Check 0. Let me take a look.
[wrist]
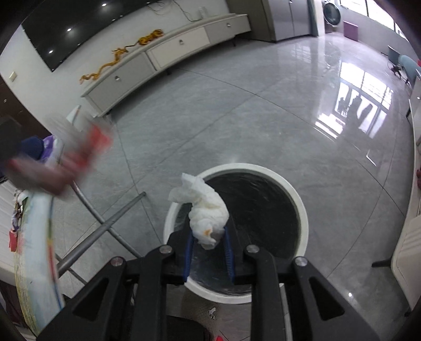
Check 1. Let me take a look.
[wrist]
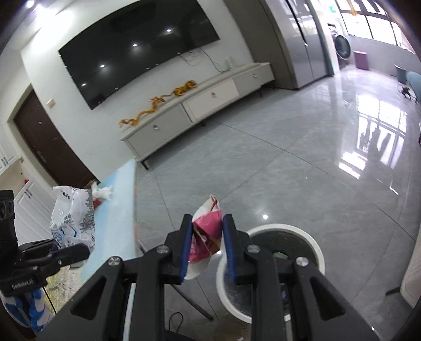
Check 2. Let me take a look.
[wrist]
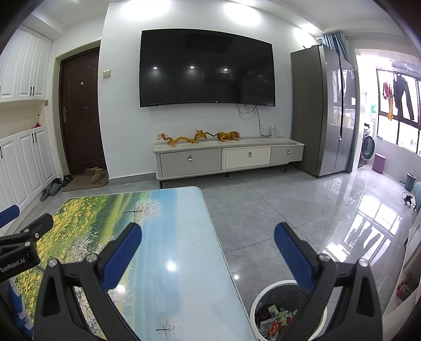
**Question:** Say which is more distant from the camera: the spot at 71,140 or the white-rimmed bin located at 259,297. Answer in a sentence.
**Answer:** I think the spot at 71,140.

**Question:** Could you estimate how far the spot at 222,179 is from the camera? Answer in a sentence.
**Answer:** That's 171.3 cm.

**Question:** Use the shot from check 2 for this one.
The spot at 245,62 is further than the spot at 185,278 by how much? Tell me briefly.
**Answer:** 118.4 cm.

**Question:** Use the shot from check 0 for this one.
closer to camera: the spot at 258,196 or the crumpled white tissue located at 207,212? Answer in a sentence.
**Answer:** The crumpled white tissue located at 207,212 is nearer the lens.

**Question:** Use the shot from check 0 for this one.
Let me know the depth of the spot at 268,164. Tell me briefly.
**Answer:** 56.7 cm from the camera.

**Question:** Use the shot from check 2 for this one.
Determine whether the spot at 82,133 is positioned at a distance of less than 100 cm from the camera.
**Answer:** No.

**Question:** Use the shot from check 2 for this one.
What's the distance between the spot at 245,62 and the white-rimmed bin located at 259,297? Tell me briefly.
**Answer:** roughly 196.5 cm

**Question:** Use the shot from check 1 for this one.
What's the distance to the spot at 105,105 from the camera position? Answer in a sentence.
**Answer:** That's 125.2 cm.

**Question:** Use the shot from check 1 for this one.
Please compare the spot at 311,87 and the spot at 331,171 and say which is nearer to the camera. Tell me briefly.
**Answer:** The spot at 331,171.

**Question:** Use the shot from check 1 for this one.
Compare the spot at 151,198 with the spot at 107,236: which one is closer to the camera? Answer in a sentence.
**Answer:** The spot at 107,236 is the nearer one.

